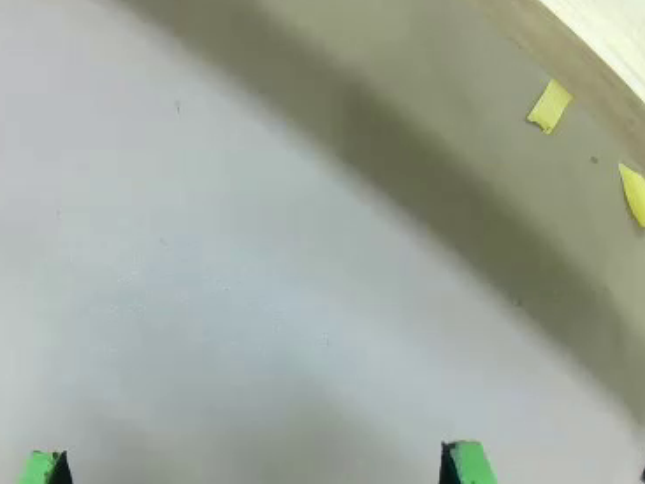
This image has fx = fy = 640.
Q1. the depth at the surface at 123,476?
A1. Maybe 21.9 cm.

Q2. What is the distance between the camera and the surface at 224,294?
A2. I'd estimate 23.9 cm.

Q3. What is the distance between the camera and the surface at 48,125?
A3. Around 23.3 cm.

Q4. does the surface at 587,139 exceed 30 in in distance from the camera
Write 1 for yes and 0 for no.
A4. 0

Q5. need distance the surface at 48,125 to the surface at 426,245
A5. Just about 16.1 cm.

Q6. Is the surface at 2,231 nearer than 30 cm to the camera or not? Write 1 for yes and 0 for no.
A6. 1

